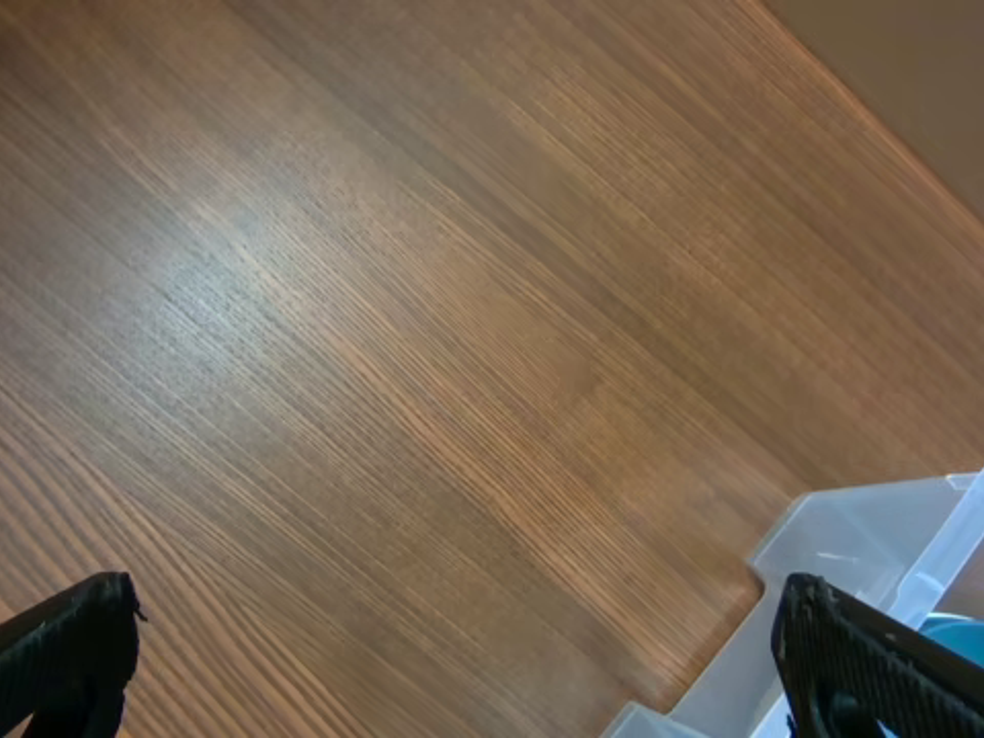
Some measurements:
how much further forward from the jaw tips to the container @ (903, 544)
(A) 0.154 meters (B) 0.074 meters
A
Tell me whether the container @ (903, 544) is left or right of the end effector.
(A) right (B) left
A
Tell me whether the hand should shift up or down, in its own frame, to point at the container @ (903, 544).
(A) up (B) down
B
